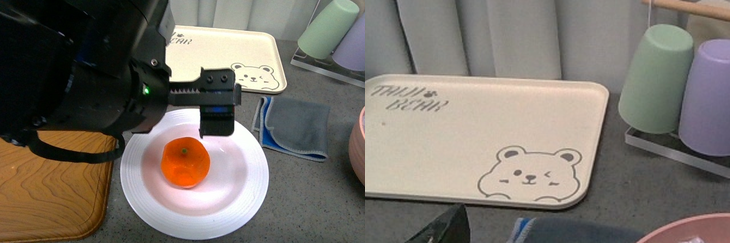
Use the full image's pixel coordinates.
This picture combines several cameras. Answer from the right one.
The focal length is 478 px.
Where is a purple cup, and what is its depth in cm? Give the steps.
Location: (718, 97)
Edges: (709, 154), (728, 40)
Size in the image = √((728 − 709)² + (154 − 40)²) = 116 px
Actual size ≈ 12.0 cm
Distance = focal length × actual size / size in the image = 478 × 12.0 / 116 = 49.4 cm
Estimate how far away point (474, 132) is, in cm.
63.7
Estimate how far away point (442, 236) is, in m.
0.085
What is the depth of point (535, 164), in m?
0.574
